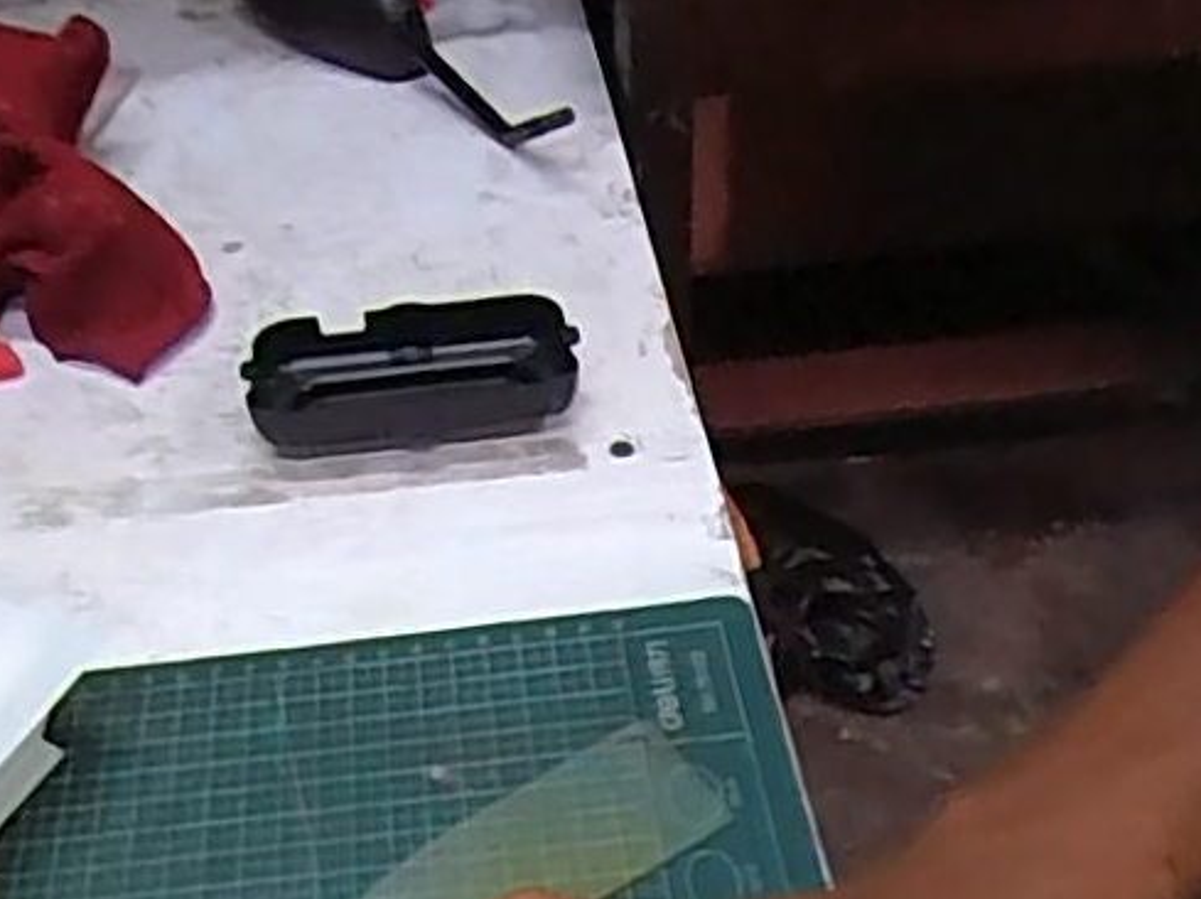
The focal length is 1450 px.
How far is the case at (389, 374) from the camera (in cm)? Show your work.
Opposite edges: (246, 397), (576, 355)
Real span ≈ 11.7 cm
Apparent span = √((576 - 246)² + (397 - 355)²) = 333 px
Depth = focal length · real span / apparent span = 1450 · 11.7 / 333 = 50.9 cm
